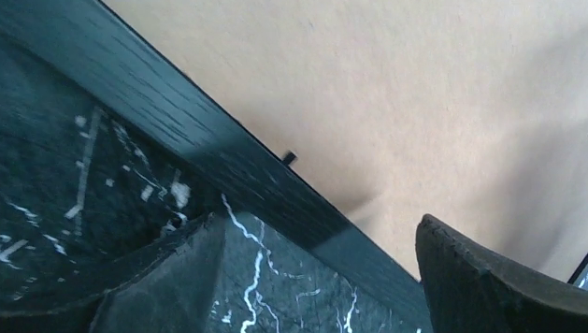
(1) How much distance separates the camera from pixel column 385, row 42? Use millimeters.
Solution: 138 millimeters.
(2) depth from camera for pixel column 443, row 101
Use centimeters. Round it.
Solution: 16 centimeters.
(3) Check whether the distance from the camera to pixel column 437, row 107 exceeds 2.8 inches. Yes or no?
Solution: Yes.
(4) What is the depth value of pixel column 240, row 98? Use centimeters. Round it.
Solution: 12 centimeters.
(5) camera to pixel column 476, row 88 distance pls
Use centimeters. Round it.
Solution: 17 centimeters.
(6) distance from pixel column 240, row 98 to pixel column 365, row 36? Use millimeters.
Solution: 47 millimeters.
